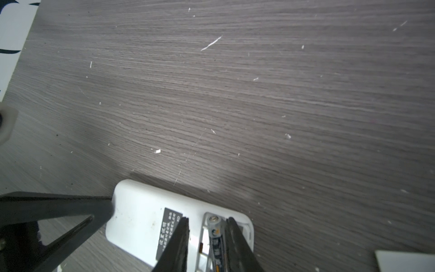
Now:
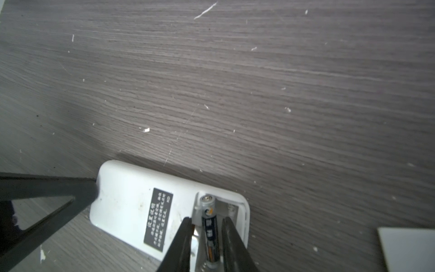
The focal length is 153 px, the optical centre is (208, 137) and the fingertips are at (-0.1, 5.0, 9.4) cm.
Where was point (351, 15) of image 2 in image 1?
[343, 51]
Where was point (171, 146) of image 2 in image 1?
[181, 167]
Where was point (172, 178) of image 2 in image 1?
[182, 198]
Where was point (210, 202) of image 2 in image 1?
[217, 222]
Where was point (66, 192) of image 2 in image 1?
[86, 211]
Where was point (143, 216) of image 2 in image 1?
[155, 234]
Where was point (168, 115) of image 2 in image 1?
[177, 138]
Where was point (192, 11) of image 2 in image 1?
[199, 44]
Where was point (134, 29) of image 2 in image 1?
[146, 58]
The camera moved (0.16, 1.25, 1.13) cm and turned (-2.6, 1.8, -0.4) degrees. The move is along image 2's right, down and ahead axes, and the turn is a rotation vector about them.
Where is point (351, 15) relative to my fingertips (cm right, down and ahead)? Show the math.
Match in image 1: (343, 51)
Lens distortion: small
Corrected for the turn = (343, 51) rotated by (2.6, -1.8, 0.4) degrees = (339, 45)
Shift in y = 45 − 15 = 30 px
Pixels from centre = 45 − 137 = -92 px
Depth = (focal length × move down − pixels from centre × move ahead) ÷ shift = (153 × 1.25 − (-92) × 1.13) ÷ 30 = (191.25 − (-103.96)) ÷ 30 = 295.21 ÷ 30 = 9.8 cm
Right of the camera ≈ 9.2 cm
Down from the camera ≈ -7.4 cm
Offset = (right, down, depth) − fingertips = (9.2, -7.4, 9.8) − (-0.1, 5.0, 9.4) = (9.3, -12.4, 0.4) cm
Between the fingers? no
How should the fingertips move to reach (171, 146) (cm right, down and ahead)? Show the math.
Match in image 1: (181, 167)
Lens distortion: small, but non-square pixels can throw off triangulation
Depth by eye ≈ 13.4 cm
Right of the camera = (x − centre x) × depth ÷ focal length = (171 − 208) × 13.4 ÷ 153 = -3.2 cm
Down from the camera = (y − centre y) × depth ÷ focal length = (146 − 137) × 13.4 ÷ 153 = 0.8 cm
Offset = (right, down, depth) − fingertips = (-3.2, 0.8, 13.4) − (-0.1, 5.0, 9.4) = (-3.1, -4.2, 4.0) cm
Between the fingers? no
